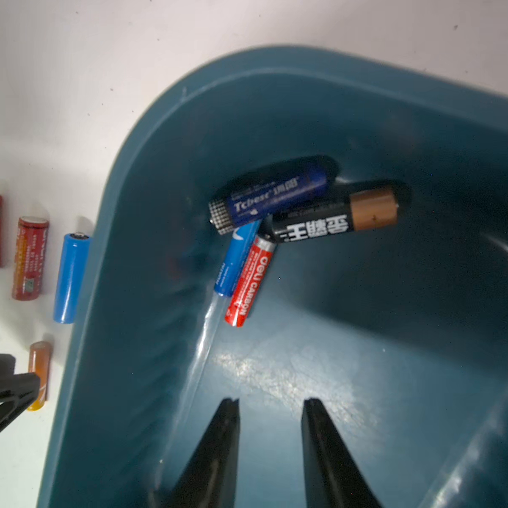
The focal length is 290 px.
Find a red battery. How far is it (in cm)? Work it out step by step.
Position in the image: (32, 226)
Endpoints: (25, 300), (34, 217)
Apparent size = sqrt((34 - 25)^2 + (300 - 217)^2) = 83 px
Physical size: about 4.9 cm
Distance = focal length * physical size / apparent size = 290 * 4.9 / 83 = 17.1 cm
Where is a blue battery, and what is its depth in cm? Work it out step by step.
Position in the image: (75, 242)
Endpoints: (64, 323), (78, 232)
Apparent size = sqrt((78 - 64)^2 + (323 - 232)^2) = 92 px
Physical size: about 5.4 cm
Distance = focal length * physical size / apparent size = 290 * 5.4 / 92 = 17.0 cm
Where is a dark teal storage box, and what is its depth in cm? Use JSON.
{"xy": [470, 329], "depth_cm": 11.5}
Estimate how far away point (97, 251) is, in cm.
8.6
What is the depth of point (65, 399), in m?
0.097
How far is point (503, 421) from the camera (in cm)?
11.4
